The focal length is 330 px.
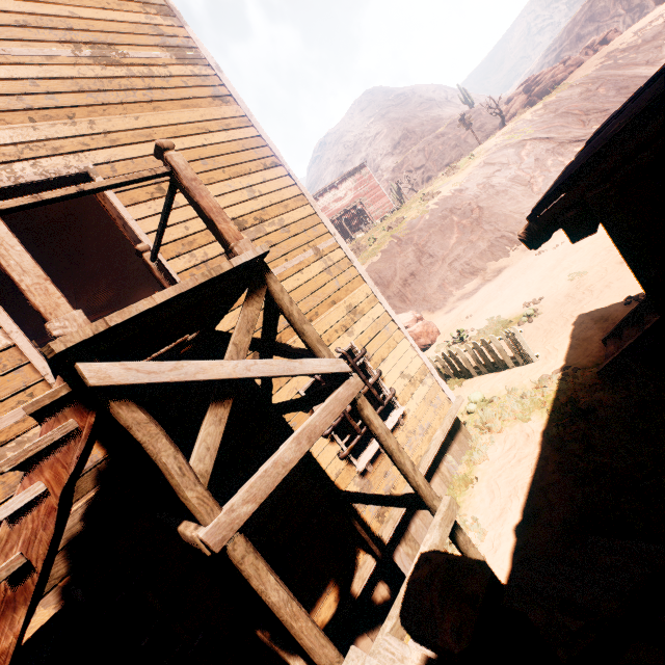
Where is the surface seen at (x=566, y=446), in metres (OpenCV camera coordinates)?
(3.69, 1.79, 5.24)

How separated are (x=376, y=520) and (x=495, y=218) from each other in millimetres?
20210

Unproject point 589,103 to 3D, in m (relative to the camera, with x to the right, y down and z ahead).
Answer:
(17.34, -15.45, 22.42)

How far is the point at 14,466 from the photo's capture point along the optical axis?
1702mm

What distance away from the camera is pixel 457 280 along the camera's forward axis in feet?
63.6

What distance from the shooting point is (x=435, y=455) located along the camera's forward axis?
611 centimetres

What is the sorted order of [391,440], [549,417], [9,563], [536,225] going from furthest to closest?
[549,417] > [391,440] > [536,225] > [9,563]

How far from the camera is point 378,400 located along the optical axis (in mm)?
5461

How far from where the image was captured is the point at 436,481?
5.91m

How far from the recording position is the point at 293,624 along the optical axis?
2.07m

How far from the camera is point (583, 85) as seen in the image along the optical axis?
24.3 meters

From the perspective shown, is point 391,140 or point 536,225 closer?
point 536,225

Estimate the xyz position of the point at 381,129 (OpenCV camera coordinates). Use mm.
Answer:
(9509, -39138, 64062)

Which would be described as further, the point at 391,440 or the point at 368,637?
the point at 368,637

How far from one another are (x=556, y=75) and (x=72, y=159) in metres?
47.4

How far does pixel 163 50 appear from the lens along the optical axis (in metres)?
5.54

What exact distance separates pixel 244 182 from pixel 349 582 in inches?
242

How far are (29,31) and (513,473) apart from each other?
31.3 feet

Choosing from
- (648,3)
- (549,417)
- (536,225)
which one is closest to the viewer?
(536,225)

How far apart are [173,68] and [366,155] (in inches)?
2704

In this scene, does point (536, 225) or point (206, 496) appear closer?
point (206, 496)

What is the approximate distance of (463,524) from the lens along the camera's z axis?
5172 millimetres

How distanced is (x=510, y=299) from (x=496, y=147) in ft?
59.1
